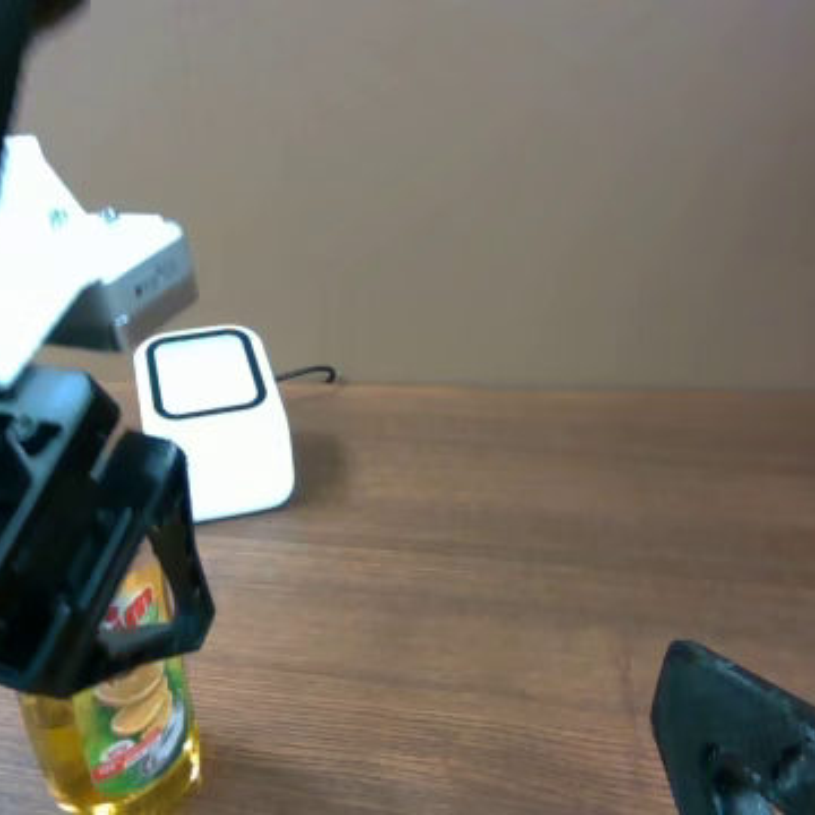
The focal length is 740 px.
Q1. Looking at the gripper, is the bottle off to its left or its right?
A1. left

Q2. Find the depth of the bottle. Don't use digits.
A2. twenty-four centimetres

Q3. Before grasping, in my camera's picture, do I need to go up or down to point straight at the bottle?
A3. down

